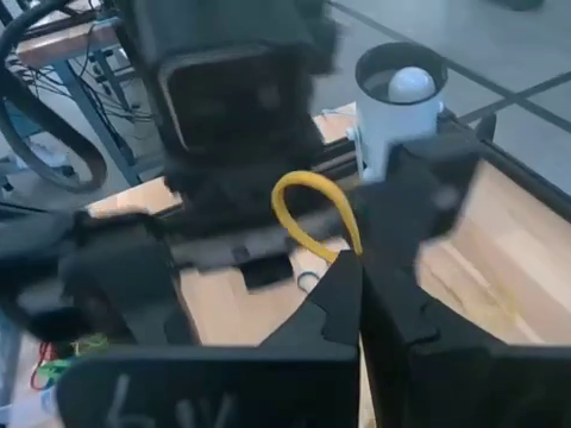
camera range to pixel column 521, row 234	48 cm
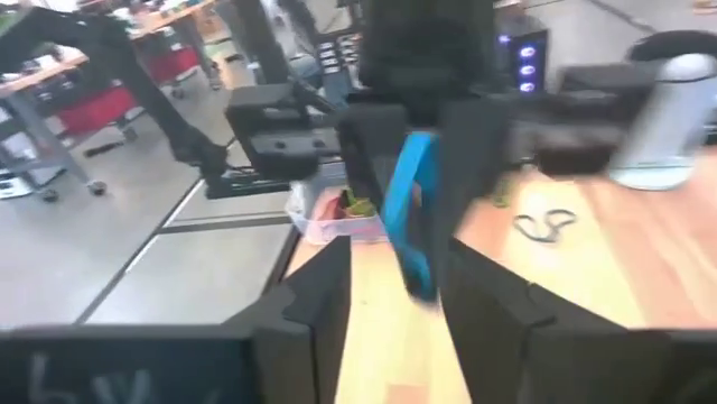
camera range to pixel column 497, row 367	7 cm
